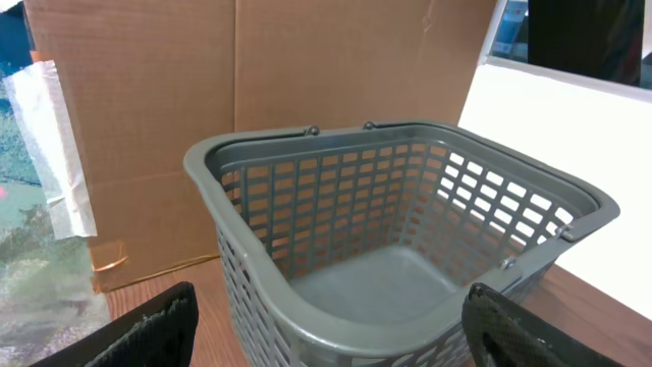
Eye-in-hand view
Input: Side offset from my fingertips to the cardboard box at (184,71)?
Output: Left: 18.3 cm.
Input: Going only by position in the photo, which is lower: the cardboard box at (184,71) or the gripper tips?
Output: The gripper tips.
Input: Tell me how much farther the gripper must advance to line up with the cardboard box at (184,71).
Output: 36.7 cm.
